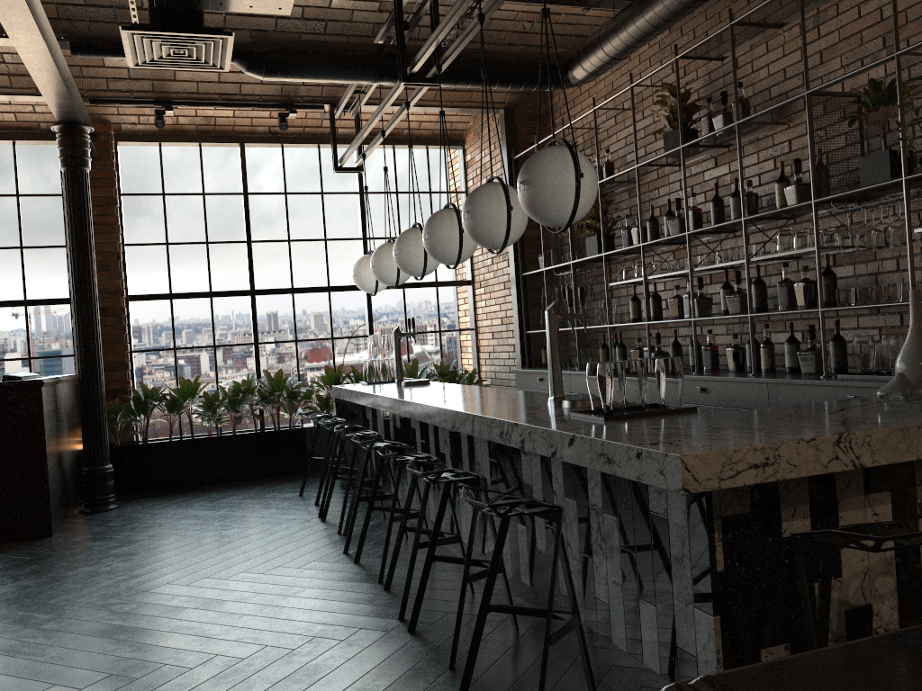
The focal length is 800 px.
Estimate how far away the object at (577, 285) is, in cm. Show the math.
Edge pixels: (576, 267), (576, 301)
Physical span ≈ 29.2 cm
Span in pixels = 301 - 267 = 34 px
Distance = focal length * physical span / span in pixels = 800 * 29.2 / 34 = 687.1 cm
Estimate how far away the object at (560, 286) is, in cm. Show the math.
Edge pixels: (559, 273), (560, 297)
Physical span ≈ 21.5 cm
Span in pixels = sqrt((560 - 559)^2 + (297 - 273)^2) = 24 px
Distance = focal length * physical span / span in pixels = 800 * 21.5 / 24 = 716.7 cm
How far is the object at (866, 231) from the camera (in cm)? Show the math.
Edge pixels: (866, 207), (859, 250)
Physical span ≈ 21.4 cm
Span in pixels = sqrt((866 - 859)^2 + (250 - 207)^2) = 44 px
Distance = focal length * physical span / span in pixels = 800 * 21.4 / 44 = 389.1 cm
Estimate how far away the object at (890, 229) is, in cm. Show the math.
Edge pixels: (888, 205), (892, 248)
Physical span ≈ 21.5 cm
Span in pixels = sqrt((892 - 888)^2 + (248 - 205)^2) = 43 px
Distance = focal length * physical span / span in pixels = 800 * 21.5 / 43 = 400.0 cm
